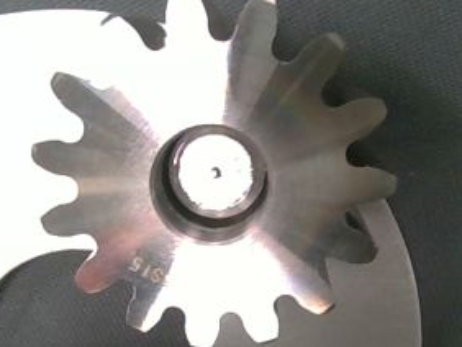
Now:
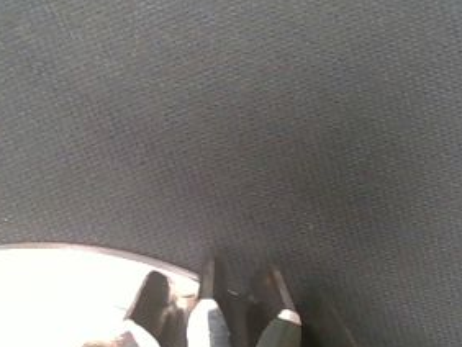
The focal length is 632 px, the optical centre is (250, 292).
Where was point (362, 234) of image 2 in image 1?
out of view
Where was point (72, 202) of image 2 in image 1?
out of view
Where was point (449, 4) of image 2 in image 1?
out of view
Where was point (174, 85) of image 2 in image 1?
out of view
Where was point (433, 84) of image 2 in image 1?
out of view
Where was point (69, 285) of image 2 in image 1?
[74, 48]
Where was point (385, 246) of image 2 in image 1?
out of view
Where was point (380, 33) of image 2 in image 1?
out of view
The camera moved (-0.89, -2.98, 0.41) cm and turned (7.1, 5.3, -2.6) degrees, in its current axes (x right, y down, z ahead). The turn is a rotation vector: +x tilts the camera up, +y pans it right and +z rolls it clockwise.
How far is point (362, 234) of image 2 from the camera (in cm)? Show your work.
Same point in image 1: out of view, so can't triangulate
Depth by eye ≈ 11.4 cm
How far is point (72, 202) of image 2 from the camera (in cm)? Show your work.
Same point in image 1: out of view, so can't triangulate
Depth by eye ≈ 11.1 cm
